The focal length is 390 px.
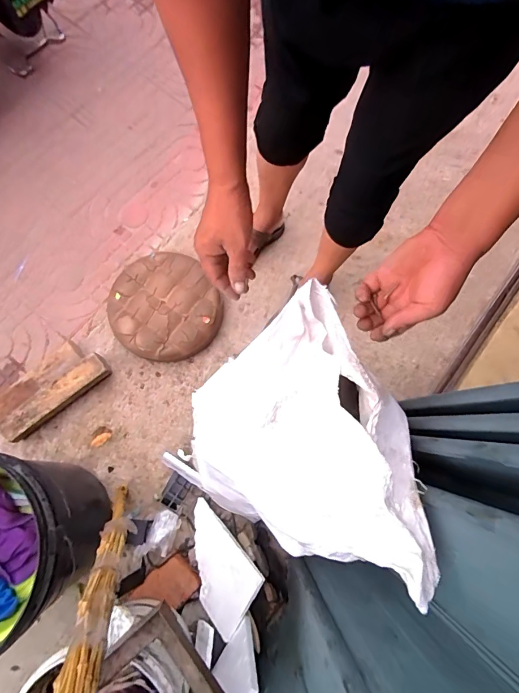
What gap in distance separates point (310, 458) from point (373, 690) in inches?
10.19

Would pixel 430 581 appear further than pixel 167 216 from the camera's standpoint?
No

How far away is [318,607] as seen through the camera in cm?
64.4

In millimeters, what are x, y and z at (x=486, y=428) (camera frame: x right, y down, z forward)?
(282, 101, 483)

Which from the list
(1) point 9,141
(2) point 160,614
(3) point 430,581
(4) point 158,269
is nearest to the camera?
(3) point 430,581

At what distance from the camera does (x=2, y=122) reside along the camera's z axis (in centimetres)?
142.2

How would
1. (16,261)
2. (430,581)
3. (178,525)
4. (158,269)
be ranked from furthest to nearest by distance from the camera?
1. (16,261)
2. (158,269)
3. (178,525)
4. (430,581)

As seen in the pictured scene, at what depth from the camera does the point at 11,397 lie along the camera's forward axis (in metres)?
1.085

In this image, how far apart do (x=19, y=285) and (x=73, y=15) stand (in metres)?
1.197

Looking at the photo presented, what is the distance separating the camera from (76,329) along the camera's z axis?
1.215 m

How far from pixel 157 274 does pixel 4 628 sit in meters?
0.867

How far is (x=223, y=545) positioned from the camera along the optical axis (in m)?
0.972

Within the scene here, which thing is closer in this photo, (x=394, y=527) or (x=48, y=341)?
(x=394, y=527)

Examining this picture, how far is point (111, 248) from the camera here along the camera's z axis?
1294 millimetres

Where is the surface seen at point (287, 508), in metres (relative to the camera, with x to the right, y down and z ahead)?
(0.040, 0.233, 0.561)

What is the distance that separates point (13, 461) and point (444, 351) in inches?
43.58

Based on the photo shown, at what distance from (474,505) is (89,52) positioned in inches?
77.03

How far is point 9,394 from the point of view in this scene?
1.100 m

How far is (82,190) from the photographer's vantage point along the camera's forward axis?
136.5cm

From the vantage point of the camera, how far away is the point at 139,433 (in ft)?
3.636

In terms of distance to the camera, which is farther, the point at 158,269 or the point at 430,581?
the point at 158,269

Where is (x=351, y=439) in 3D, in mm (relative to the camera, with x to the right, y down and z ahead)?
(123, 124, 520)

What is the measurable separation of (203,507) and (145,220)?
0.931m
